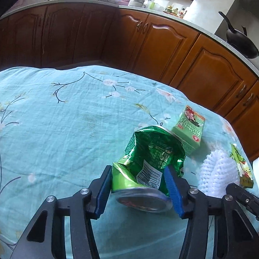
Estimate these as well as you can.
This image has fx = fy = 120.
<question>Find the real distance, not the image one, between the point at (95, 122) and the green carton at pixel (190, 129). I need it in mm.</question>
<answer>Straight line: 137 millimetres.</answer>
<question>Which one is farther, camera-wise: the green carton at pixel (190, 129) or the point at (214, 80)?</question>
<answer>The point at (214, 80) is more distant.</answer>
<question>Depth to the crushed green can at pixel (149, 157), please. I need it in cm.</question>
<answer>About 11.2 centimetres.</answer>
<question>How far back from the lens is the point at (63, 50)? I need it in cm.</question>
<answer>86.5 centimetres or so.</answer>
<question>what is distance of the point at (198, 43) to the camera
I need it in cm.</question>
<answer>The camera is 53.0 centimetres from the point at (198, 43).</answer>
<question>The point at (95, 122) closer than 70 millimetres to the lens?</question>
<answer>No</answer>
